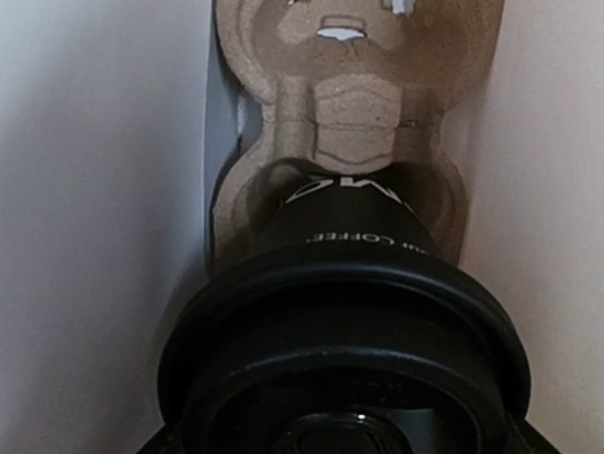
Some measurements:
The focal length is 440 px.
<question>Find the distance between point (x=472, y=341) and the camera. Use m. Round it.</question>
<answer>0.08 meters</answer>
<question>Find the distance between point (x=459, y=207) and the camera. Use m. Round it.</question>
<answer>0.20 meters</answer>
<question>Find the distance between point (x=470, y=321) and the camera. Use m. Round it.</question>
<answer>0.08 meters</answer>
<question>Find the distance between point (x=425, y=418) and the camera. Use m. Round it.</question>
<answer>0.07 meters</answer>
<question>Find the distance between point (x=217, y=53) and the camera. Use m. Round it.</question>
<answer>0.18 meters</answer>
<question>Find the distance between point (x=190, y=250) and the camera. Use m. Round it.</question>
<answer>0.19 meters</answer>
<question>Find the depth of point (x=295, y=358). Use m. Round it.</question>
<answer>0.07 meters</answer>
